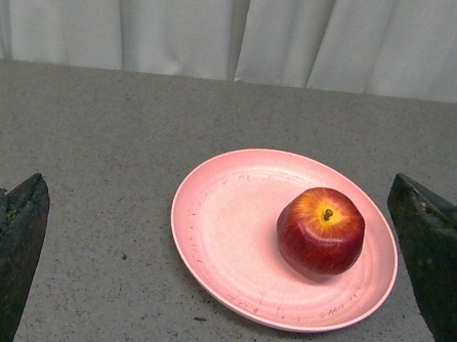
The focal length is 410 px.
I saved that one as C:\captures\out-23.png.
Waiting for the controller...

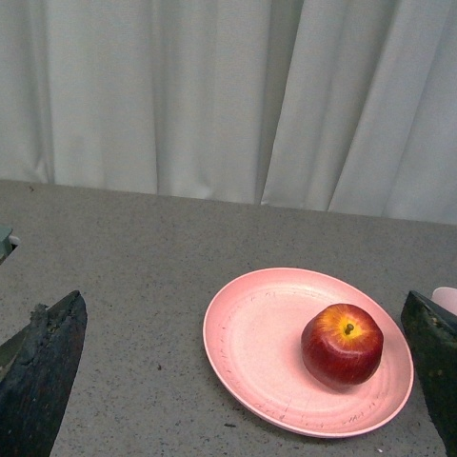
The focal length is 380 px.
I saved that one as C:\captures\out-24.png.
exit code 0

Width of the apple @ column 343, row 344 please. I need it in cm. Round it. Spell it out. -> Eight centimetres.
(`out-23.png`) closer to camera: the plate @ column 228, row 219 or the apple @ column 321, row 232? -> The apple.
